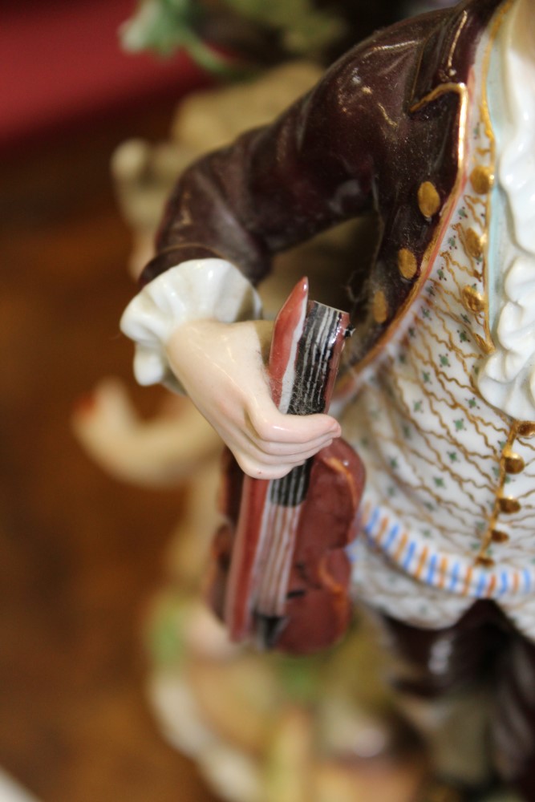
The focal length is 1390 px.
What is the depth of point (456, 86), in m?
0.126
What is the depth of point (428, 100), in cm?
12.9
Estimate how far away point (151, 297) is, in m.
0.142
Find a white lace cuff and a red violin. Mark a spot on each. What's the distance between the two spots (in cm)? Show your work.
White lace cuff: pixel (183, 307), depth ≈ 14.1 cm
Red violin: pixel (292, 509), depth ≈ 14.4 cm
Gap in the image plane ≈ 2.4 cm
Depth gap = 14.4 - 14.1 = 0.3 cm
Straight-line distance = √(gap in the image plane² + depth gap²) = √(2.4² + 0.3²) = 2.4 cm
